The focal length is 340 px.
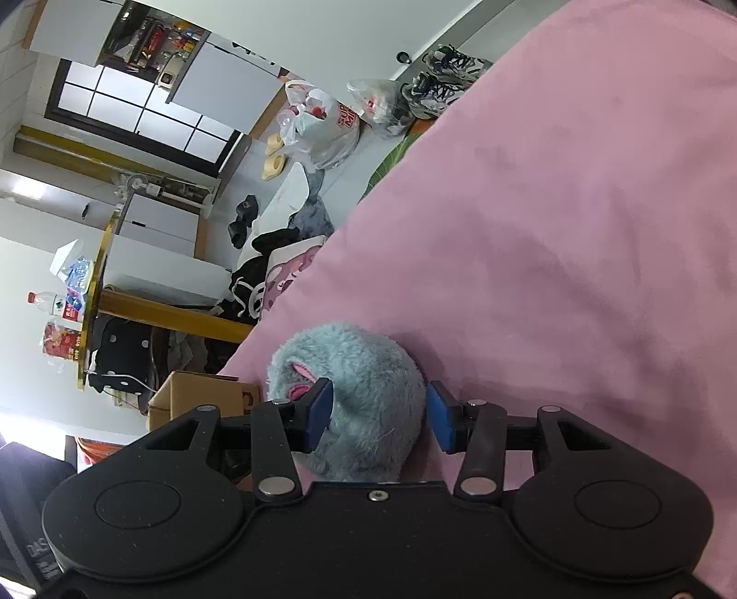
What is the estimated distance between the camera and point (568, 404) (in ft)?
0.393

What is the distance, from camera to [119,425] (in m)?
1.236

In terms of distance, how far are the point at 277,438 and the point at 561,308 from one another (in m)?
0.119

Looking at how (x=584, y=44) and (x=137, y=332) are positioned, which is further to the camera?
(x=137, y=332)

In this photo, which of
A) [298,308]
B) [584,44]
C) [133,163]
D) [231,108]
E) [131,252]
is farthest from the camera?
[133,163]

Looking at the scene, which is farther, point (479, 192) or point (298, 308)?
point (298, 308)

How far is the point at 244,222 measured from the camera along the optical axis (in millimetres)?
1751

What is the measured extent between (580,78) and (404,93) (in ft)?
2.877

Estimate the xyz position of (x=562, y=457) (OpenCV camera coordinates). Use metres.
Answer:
(0.040, 0.033, 0.062)

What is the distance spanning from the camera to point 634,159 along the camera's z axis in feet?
0.355

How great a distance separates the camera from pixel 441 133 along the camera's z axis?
20.7 centimetres

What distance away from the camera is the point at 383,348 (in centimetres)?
14.7

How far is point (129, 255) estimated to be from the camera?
1340 mm

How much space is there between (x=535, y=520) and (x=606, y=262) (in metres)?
0.111

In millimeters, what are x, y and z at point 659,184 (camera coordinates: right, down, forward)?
(115, -49, 99)

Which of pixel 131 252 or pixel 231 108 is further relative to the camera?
pixel 231 108

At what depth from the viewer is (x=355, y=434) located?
131mm

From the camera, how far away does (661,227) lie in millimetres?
98

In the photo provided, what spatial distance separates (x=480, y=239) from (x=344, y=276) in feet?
0.383

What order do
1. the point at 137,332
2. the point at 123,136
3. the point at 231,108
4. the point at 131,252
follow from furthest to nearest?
the point at 123,136
the point at 231,108
the point at 131,252
the point at 137,332

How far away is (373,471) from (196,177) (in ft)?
10.530

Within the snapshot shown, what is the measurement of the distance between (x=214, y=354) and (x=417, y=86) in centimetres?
123.4

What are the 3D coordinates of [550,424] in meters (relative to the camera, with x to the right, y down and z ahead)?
(0.045, 0.032, 0.079)
